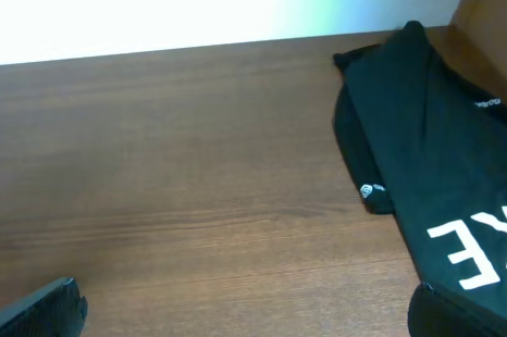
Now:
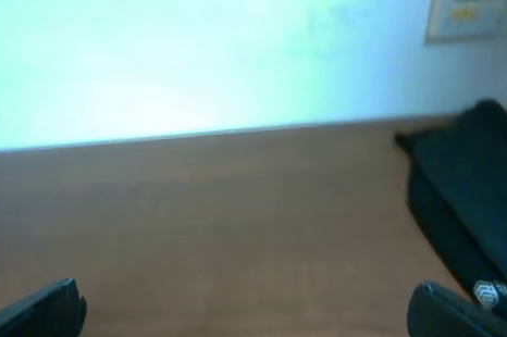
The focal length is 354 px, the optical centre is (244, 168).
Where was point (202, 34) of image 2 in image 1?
out of view
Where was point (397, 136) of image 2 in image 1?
[335, 57]
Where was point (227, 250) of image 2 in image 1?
[197, 162]
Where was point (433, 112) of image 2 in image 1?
[371, 29]
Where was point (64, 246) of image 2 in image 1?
[70, 161]
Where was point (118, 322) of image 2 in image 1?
[125, 216]
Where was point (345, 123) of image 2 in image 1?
[295, 40]
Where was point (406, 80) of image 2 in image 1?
[350, 1]
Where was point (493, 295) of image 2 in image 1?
[369, 191]
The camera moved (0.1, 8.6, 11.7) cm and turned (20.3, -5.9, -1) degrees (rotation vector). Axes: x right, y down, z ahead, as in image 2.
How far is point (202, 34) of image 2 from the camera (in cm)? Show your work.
In image 1: out of view, so can't triangulate
Depth ≈ 56.2 cm
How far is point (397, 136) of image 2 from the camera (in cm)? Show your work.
In image 1: (335, 57)
Lens distortion: small
Corrected for the turn = (335, 57) rotated by (-20.3, 5.9, 1) degrees = (371, 186)
Shift in y = 186 − 136 = 50 px
Pixels from centre = 186 − 168 = 18 px
Depth = (focal length × move down − pixels from centre × move ahead) ÷ shift = (354 × 8.6 − 18 × 11.7) ÷ 50 = (3044.4 − 210.6) ÷ 50 = 2833.8 ÷ 50 = 56.7 cm
